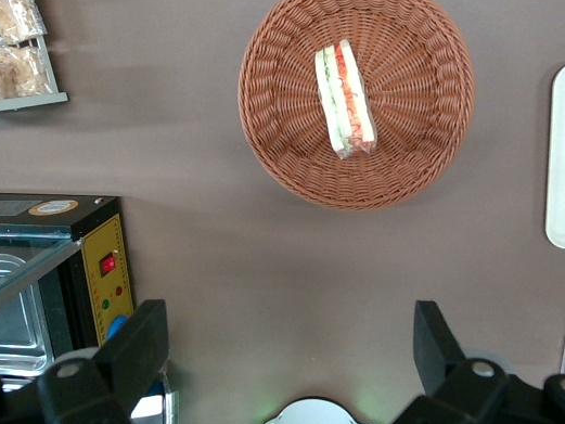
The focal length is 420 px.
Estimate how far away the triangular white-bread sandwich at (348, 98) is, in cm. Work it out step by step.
Actual span ≈ 5.1 cm
Edge pixels: (322, 105), (365, 94)
Span in the image = √((365 − 322)² + (105 − 94)²) = 44 px
Distance = focal length × actual span / span in the image = 420 × 5.1 / 44 = 48.7 cm
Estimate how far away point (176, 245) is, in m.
0.661
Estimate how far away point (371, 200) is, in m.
0.571
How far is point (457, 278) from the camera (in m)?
0.639
